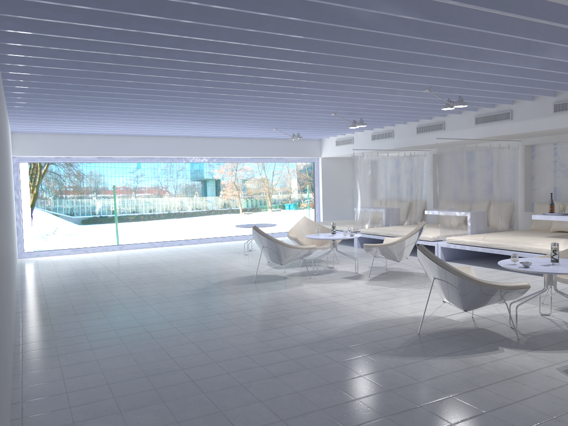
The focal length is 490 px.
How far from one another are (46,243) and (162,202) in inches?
113

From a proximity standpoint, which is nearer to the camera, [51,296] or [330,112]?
[51,296]

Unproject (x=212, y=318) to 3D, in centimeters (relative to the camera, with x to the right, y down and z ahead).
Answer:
(-70, 103, 481)

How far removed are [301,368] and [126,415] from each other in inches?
47.5

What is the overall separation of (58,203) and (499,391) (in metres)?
10.8

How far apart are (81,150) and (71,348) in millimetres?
6859

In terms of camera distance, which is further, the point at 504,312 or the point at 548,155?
the point at 548,155

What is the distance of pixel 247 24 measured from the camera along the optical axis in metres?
3.68

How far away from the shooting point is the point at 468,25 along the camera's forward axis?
379 centimetres

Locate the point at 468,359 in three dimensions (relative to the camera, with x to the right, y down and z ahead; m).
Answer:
(1.32, 1.05, 3.52)

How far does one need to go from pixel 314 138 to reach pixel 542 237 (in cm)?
641

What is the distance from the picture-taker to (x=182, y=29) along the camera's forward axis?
12.5ft

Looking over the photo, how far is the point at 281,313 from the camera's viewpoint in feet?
16.2

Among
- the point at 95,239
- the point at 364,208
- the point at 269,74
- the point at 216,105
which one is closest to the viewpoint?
the point at 269,74

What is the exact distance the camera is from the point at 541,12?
3.65 m

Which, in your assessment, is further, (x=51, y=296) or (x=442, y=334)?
(x=51, y=296)

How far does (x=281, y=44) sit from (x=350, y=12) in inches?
28.9

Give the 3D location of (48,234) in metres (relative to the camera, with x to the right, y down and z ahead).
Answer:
(-5.45, 0.51, 11.38)

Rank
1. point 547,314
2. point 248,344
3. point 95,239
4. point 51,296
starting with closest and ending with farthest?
point 248,344 → point 547,314 → point 51,296 → point 95,239

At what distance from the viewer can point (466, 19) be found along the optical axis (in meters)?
3.77

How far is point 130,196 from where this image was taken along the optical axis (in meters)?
12.2

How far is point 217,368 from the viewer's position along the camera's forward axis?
3487 mm

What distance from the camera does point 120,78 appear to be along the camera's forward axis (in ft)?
17.3
